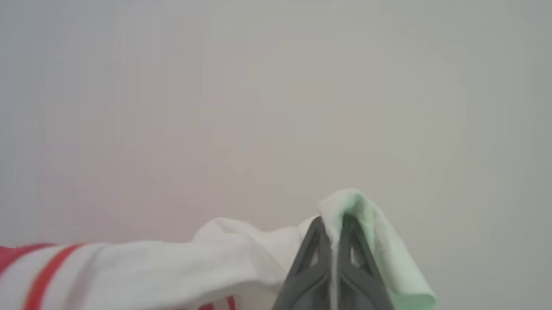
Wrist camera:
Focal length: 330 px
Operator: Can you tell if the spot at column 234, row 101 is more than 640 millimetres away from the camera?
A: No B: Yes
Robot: A
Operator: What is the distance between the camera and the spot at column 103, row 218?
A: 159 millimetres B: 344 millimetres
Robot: B
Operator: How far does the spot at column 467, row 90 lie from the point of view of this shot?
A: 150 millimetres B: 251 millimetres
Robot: B
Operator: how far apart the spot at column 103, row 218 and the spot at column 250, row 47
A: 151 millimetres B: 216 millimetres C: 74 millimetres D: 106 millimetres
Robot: B
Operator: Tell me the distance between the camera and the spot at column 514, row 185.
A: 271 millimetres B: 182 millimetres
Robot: A
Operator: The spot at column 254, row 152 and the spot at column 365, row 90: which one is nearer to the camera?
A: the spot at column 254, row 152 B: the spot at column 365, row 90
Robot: B
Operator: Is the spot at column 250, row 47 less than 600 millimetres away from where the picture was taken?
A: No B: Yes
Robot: B
